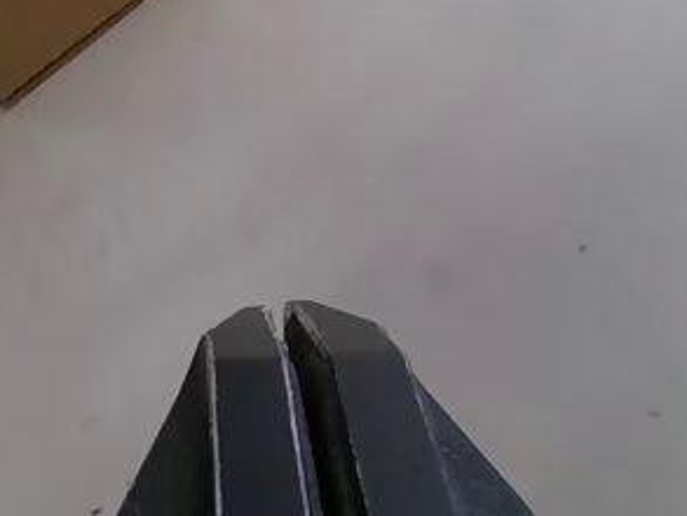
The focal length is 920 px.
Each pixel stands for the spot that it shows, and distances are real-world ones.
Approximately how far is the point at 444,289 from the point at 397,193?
19mm

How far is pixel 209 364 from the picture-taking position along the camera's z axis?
78mm

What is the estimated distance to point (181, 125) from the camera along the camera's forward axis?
16.2cm

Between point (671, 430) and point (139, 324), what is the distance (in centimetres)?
7.7

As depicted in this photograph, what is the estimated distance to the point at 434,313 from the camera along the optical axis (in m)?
0.14

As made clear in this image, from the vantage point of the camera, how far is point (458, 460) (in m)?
0.07

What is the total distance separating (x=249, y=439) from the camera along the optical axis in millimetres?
70

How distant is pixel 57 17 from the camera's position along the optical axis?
6.64 inches

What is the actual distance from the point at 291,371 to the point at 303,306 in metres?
0.02

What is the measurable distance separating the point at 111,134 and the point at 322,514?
0.12 m

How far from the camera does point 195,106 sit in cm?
16.3

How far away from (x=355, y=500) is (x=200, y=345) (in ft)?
0.08

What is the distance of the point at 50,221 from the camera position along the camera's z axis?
158 millimetres

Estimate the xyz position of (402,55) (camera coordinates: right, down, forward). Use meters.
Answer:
(0.009, -0.034, 0.158)

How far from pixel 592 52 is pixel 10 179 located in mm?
103

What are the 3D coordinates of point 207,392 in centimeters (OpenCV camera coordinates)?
(-1.1, 1.1, 7.5)

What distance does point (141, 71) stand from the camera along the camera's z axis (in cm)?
17.2

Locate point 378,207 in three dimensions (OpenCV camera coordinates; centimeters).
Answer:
(0.5, -0.8, 14.6)
